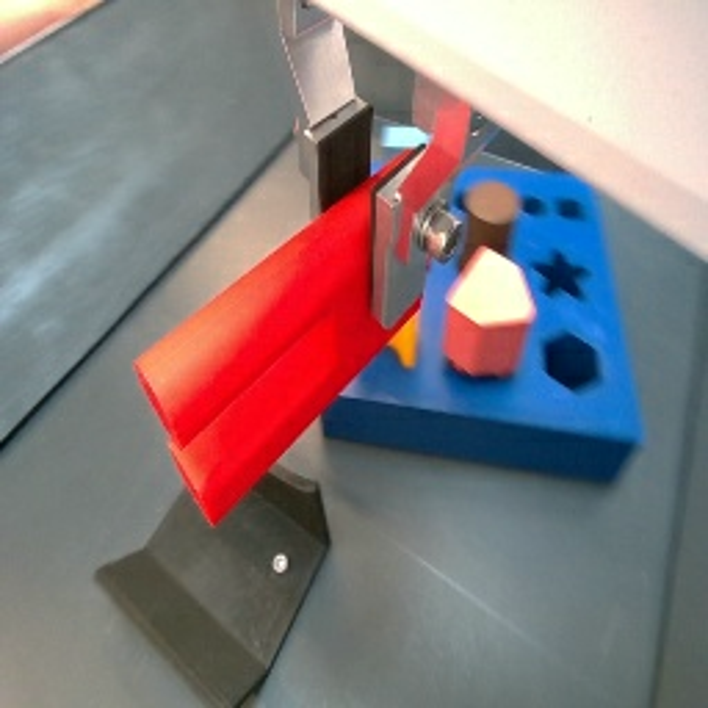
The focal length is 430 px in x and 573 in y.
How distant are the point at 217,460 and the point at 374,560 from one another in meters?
0.22

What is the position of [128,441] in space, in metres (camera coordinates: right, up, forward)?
(-0.190, -0.057, 0.376)

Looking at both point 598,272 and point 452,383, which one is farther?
point 598,272

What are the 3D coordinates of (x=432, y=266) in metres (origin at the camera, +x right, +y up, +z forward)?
(0.076, 0.057, 0.379)

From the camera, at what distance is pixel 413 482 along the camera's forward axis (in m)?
0.34

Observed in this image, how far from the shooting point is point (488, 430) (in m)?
0.31

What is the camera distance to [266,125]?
0.57m

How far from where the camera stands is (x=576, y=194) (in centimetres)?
41.0

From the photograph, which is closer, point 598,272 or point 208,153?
point 598,272

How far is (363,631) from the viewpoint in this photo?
0.949ft

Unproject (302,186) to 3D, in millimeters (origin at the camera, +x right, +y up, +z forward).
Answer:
(-53, 155, 533)

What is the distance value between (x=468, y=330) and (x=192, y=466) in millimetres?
214

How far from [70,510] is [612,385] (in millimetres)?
425

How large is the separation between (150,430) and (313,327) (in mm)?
305

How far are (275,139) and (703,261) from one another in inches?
19.45

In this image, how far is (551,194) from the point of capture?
0.41 m

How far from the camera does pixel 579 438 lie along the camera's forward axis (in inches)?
11.69

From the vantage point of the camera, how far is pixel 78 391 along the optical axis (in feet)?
1.33

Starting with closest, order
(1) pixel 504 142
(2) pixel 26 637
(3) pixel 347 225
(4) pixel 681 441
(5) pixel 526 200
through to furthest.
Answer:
(3) pixel 347 225 < (2) pixel 26 637 < (4) pixel 681 441 < (5) pixel 526 200 < (1) pixel 504 142

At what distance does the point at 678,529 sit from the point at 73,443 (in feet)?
1.58

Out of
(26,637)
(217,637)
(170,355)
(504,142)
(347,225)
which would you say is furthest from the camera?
(504,142)

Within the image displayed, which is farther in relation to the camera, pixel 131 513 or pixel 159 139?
pixel 159 139

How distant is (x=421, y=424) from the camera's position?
0.32m
